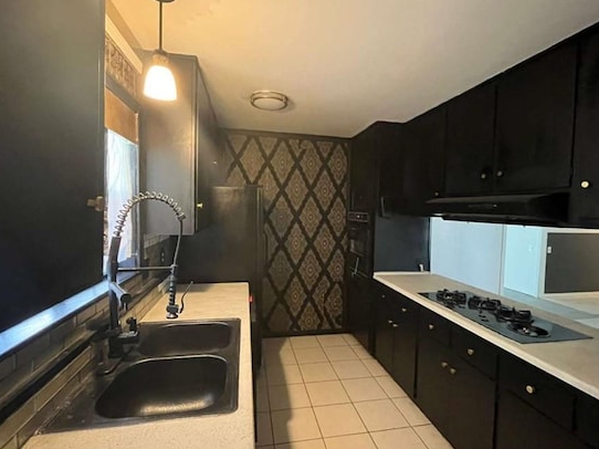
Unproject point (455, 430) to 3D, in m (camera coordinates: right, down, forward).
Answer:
(0.98, 1.29, 2.02)

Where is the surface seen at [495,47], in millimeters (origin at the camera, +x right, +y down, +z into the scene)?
(1009, -911, 1640)

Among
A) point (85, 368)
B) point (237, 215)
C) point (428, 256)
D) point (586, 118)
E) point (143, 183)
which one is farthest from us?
point (428, 256)

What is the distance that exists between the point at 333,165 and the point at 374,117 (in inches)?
37.9

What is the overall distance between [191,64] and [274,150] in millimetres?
1883

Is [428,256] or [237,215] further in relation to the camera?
[428,256]

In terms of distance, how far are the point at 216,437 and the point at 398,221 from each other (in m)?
2.77

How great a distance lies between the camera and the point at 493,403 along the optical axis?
1.70m

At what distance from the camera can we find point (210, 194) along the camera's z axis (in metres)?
2.74

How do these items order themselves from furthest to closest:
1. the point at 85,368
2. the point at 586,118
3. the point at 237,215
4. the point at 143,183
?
the point at 237,215, the point at 143,183, the point at 586,118, the point at 85,368

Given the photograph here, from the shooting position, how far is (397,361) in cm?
282

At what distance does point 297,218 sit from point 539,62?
260cm

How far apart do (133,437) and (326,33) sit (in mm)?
1722

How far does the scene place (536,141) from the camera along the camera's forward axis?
175cm

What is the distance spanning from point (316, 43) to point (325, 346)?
3.01 metres

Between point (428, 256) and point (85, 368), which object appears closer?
point (85, 368)

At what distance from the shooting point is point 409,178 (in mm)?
3105

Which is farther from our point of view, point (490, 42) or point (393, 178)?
point (393, 178)

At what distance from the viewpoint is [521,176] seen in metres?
1.85

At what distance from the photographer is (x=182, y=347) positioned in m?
1.73

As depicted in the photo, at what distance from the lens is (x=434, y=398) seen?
7.42ft

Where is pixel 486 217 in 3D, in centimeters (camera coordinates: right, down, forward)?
(121, -5, 207)

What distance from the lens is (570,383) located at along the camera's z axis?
4.17 feet
